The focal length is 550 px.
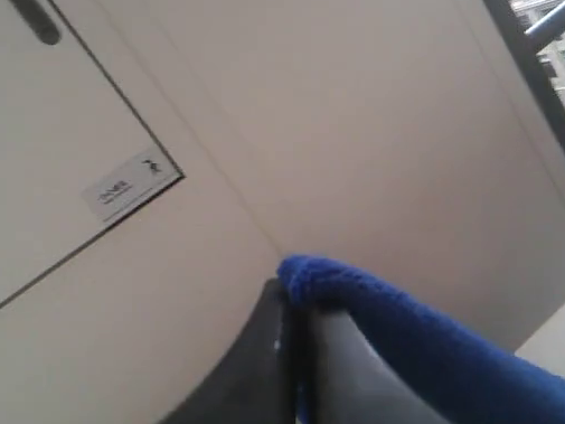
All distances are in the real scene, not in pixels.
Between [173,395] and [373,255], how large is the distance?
17.57 inches

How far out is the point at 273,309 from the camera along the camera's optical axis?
101 millimetres

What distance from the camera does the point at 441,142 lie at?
44.12 inches

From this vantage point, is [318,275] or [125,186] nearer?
[318,275]

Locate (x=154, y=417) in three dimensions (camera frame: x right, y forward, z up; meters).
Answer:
(-0.218, 0.986, -0.351)

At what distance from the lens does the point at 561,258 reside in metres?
1.25

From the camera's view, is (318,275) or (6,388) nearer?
(318,275)

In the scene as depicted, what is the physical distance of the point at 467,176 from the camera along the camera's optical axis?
1149mm

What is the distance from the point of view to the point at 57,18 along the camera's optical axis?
2.792ft

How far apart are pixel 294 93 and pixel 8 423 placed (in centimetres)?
71.8

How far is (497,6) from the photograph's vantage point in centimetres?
113.6

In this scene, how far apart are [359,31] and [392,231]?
0.40m

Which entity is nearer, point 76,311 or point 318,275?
point 318,275

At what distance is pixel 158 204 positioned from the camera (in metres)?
0.95

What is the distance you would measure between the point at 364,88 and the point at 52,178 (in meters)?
0.58

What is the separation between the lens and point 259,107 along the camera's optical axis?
3.222 feet

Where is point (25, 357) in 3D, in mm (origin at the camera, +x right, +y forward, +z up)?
(-406, 905, -228)

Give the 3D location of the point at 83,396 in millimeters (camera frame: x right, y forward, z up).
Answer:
(-326, 943, -301)

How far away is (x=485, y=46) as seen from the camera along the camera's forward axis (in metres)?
1.13

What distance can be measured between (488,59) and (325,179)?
1.461ft

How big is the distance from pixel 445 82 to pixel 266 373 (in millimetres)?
1119
